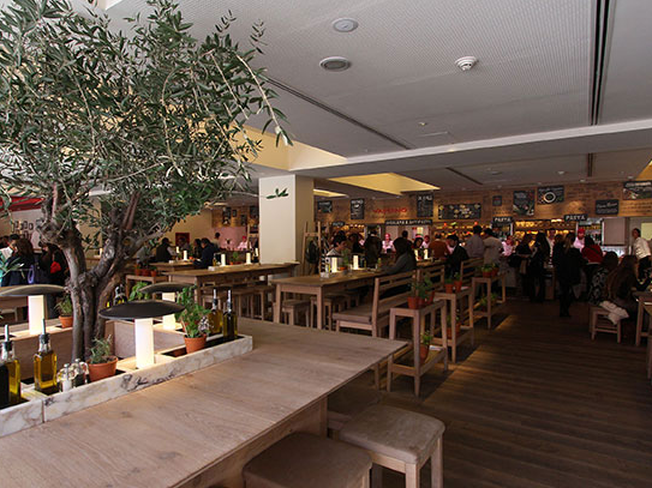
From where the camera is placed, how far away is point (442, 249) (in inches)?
381

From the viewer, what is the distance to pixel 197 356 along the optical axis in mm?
1826

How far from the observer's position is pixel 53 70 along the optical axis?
1.37 m

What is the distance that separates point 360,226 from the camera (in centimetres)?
1470

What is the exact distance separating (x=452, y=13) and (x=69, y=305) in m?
2.87

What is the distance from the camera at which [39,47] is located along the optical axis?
133 cm

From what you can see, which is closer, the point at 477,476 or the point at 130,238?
the point at 130,238

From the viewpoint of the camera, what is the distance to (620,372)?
188 inches

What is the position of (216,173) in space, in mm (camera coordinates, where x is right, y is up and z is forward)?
(-478, 308, 1755)

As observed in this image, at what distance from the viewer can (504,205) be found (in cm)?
1217

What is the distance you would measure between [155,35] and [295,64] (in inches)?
78.1

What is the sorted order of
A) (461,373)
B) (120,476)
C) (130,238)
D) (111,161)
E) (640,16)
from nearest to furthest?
(120,476) < (111,161) < (130,238) < (640,16) < (461,373)

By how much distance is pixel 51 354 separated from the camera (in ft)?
4.73

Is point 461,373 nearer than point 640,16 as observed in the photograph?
No

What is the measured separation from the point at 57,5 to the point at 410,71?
279cm

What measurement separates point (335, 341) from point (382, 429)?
572 mm

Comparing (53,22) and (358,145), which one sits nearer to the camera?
(53,22)

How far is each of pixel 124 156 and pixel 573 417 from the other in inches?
156

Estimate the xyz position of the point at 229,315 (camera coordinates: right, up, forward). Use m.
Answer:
(-0.50, -0.38, 2.10)

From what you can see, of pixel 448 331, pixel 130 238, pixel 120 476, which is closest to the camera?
pixel 120 476

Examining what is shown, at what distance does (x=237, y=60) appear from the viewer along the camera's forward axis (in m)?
1.57

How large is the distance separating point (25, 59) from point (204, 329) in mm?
1253

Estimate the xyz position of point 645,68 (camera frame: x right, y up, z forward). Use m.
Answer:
(2.39, 1.31, 3.16)
